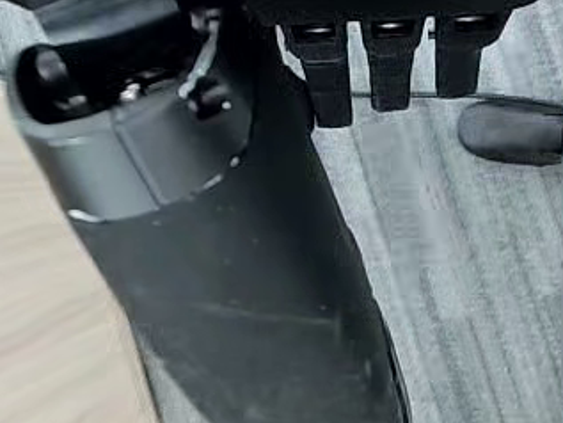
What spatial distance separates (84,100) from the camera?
6.3 cm

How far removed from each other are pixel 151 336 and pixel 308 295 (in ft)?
0.071

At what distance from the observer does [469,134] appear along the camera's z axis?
55.2 centimetres

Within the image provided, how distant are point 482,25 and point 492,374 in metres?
0.595

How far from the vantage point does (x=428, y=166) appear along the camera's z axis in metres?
0.582

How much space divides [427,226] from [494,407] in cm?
22.3

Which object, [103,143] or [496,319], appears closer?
[103,143]

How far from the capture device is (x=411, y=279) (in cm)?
61.1

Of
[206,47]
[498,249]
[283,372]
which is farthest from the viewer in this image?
[498,249]

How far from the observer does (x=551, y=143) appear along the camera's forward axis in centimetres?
52.7

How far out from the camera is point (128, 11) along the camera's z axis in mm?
57

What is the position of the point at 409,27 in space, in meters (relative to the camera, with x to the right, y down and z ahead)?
(0.023, -0.033, 0.093)

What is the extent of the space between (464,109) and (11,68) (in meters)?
0.548

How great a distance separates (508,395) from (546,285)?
137 millimetres

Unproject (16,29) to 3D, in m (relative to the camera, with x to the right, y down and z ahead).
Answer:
(-0.330, -0.231, 0.696)

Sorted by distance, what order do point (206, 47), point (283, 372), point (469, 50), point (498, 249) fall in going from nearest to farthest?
point (206, 47) → point (283, 372) → point (469, 50) → point (498, 249)

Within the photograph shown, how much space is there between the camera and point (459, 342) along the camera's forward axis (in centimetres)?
61.0

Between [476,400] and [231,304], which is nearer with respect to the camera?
[231,304]

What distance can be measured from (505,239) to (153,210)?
0.574 m

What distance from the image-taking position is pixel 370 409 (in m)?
0.093

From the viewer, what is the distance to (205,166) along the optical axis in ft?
0.201

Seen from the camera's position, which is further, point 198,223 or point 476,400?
point 476,400

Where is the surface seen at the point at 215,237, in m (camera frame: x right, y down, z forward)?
(-0.008, 0.003, 0.066)
